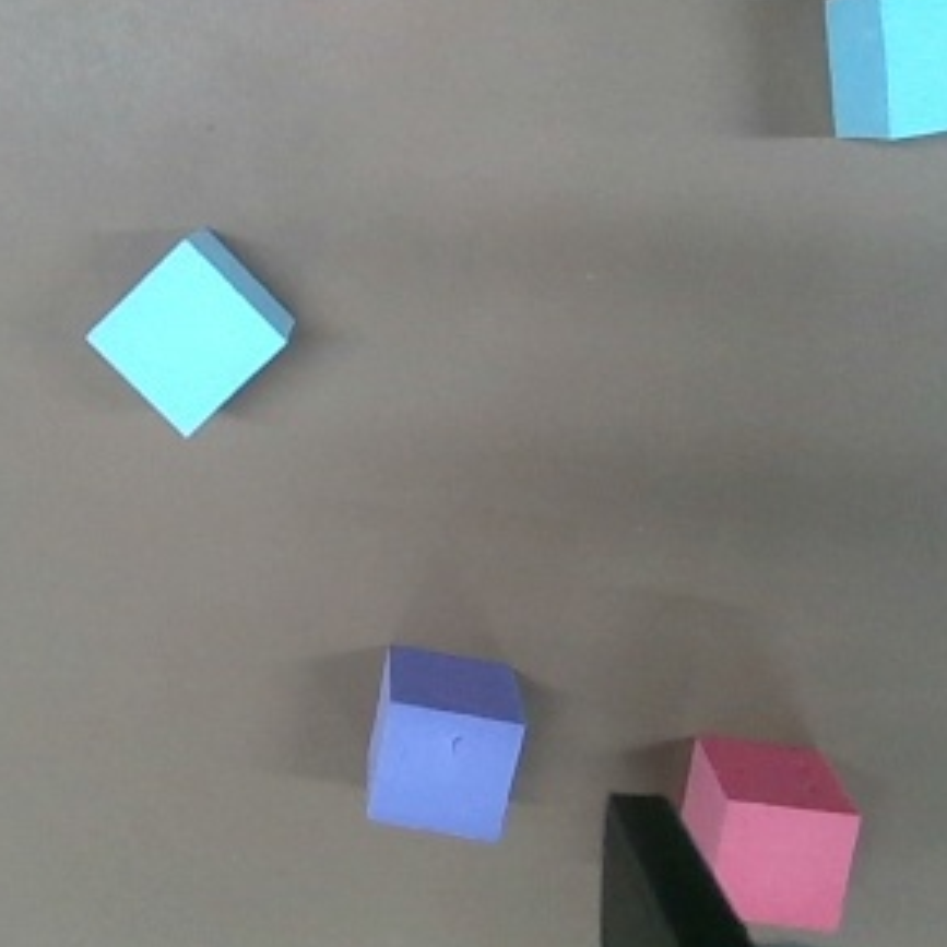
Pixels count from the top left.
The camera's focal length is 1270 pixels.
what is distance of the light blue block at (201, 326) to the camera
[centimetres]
Looks like 52.5 centimetres.

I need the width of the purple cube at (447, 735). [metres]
Roughly 0.062 metres.

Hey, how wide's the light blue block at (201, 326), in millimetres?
67 millimetres wide.

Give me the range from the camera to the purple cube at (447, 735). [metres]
Approximately 0.561 metres.

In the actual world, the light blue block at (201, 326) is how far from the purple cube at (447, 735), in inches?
It's about 8.3 inches.

